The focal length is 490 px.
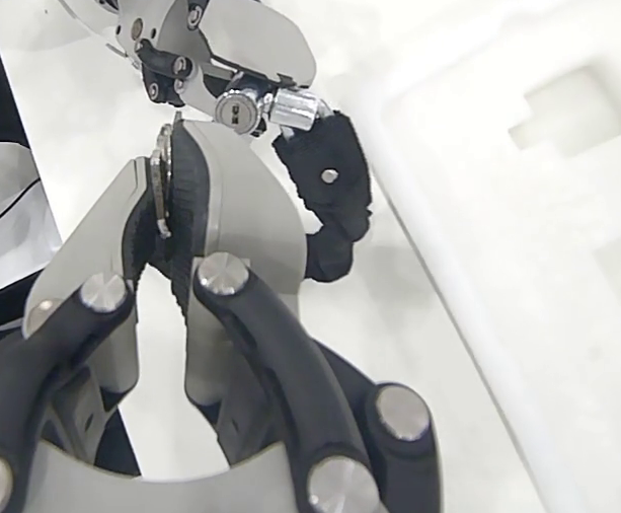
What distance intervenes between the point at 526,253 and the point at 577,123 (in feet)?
0.244

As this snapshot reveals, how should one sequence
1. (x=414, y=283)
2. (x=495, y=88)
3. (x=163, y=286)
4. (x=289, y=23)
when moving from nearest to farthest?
(x=289, y=23) → (x=495, y=88) → (x=414, y=283) → (x=163, y=286)

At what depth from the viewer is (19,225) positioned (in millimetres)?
661

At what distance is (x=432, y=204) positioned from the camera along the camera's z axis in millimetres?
294

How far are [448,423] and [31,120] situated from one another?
40.9 centimetres

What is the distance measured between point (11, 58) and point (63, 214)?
172 millimetres

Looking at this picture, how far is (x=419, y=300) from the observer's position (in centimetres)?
34.1

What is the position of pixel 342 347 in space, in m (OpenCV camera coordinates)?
(0.017, 0.061, 0.353)

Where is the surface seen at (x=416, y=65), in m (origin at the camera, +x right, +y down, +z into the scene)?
(0.061, -0.109, 0.289)

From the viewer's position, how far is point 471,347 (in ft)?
0.979

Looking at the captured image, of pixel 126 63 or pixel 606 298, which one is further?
pixel 126 63

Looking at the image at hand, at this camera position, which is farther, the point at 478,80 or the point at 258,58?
the point at 478,80

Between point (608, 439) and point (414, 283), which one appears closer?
point (608, 439)

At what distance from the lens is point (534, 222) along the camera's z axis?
0.290 m

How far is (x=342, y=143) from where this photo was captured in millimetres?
211

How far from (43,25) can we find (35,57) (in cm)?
3.1

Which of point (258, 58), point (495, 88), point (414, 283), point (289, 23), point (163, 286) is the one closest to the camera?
point (258, 58)

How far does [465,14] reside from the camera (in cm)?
31.4

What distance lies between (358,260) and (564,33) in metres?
0.177

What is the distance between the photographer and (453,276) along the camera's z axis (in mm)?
295

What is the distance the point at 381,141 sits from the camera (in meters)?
0.293

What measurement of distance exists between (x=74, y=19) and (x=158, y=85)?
229 mm

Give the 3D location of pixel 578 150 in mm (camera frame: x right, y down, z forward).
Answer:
(138, -55, 284)
